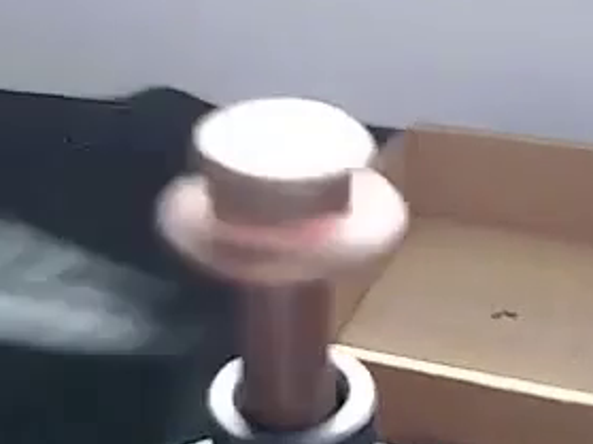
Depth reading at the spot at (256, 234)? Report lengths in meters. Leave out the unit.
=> 0.081
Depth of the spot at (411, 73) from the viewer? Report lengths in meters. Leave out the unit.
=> 0.504
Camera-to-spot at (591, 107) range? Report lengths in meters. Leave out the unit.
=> 0.477
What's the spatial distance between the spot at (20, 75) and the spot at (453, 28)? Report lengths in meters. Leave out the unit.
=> 0.267
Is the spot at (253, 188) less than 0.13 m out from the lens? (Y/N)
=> Y
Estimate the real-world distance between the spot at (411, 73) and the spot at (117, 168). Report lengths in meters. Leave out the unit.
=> 0.166
